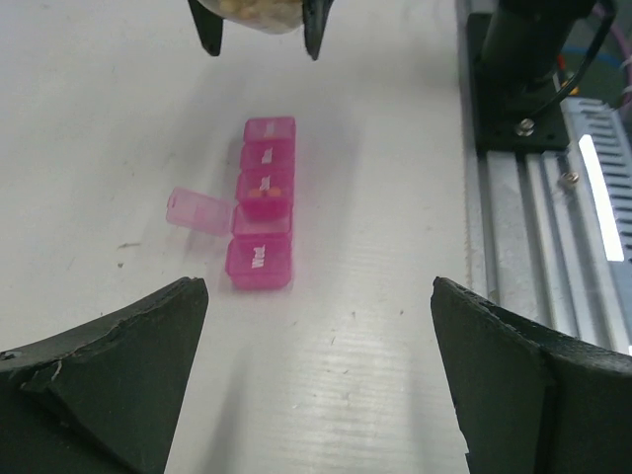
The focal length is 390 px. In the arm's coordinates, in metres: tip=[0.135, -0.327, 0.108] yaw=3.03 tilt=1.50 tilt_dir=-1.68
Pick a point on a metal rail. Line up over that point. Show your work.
Metal rail: at (538, 227)
Where the gripper would land: (327, 362)
Error right in the image ≈ 0.147 m
Error up in the image ≈ 0.092 m
Image right, in the arm's axes = (cos(yaw), sin(yaw)) = (cos(3.03), sin(3.03)) = (-0.994, 0.111)
Image up, in the arm's axes = (-sin(yaw), cos(yaw)) = (-0.111, -0.994)
Move = error right × image right + error up × image up = 0.147 × (-0.994, 0.111) + 0.092 × (-0.111, -0.994) = (-0.156, -0.075) m
New position = tip + move = (0.135, -0.327) + (-0.156, -0.075) = (-0.021, -0.402) m
Distance to move = √((-0.156)² + (-0.075)²) = 0.173 m
Lined up to begin with (within 0.02 m)? 0.173 ≥ 0.02, so no
